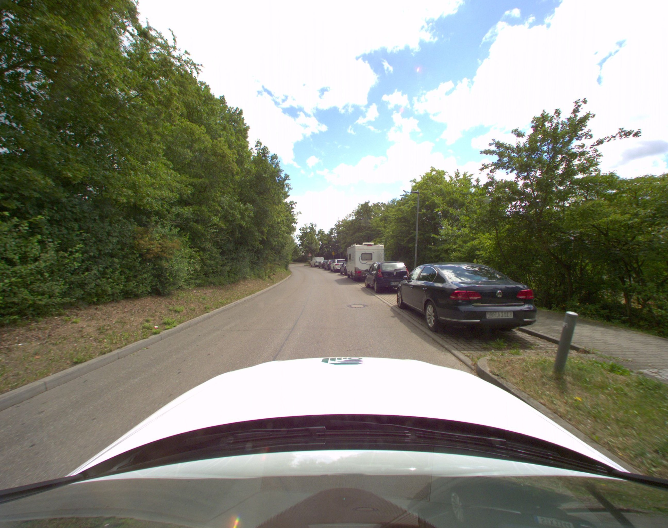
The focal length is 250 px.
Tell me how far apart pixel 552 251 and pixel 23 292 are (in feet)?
46.0

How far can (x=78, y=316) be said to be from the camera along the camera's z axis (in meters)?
4.90

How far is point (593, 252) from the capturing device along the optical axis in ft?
23.5

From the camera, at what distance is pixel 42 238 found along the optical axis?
178 inches

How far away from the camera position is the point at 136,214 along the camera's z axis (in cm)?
801

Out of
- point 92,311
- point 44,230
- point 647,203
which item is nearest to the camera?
point 44,230

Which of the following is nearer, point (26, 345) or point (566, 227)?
point (26, 345)

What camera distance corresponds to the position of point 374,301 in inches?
386

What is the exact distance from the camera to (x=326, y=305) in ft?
29.2

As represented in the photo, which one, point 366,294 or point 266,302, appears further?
point 366,294

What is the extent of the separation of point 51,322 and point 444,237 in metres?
16.6

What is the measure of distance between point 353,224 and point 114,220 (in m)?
42.7

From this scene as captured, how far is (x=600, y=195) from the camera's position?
7.71 m

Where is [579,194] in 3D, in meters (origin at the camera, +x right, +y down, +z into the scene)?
(7.02, -1.97, 7.29)

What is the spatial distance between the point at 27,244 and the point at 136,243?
2068 millimetres

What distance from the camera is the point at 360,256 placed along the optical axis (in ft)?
59.8

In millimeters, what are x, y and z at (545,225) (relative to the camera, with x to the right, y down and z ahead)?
(7223, -1271, 8723)

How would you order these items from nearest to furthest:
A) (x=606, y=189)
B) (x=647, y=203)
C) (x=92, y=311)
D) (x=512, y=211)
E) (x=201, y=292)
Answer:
(x=92, y=311) → (x=647, y=203) → (x=606, y=189) → (x=512, y=211) → (x=201, y=292)

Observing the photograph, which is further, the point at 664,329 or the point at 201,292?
the point at 201,292

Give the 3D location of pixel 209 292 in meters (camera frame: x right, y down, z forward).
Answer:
(-5.01, 1.16, 9.72)

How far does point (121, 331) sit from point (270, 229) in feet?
46.0

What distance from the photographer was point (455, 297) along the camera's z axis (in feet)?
15.3

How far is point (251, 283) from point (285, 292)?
7.76 feet
